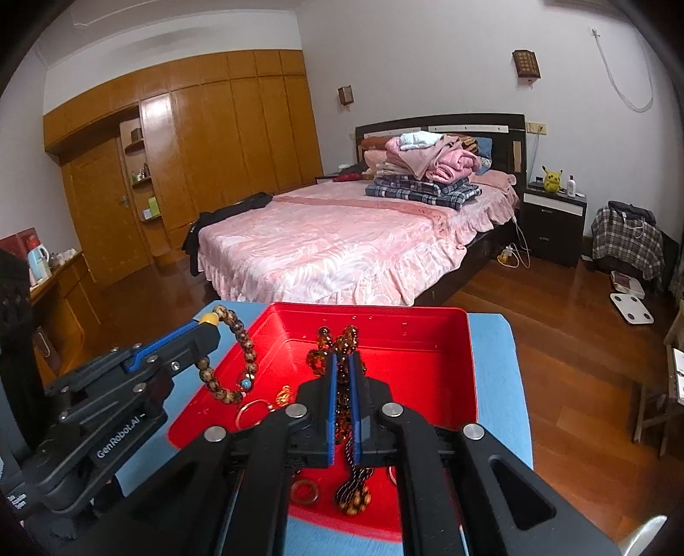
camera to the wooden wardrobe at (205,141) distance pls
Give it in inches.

93.7

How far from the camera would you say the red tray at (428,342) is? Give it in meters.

0.299

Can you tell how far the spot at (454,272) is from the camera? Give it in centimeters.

117.3

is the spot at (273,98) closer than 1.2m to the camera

no

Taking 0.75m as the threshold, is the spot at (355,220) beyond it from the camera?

yes

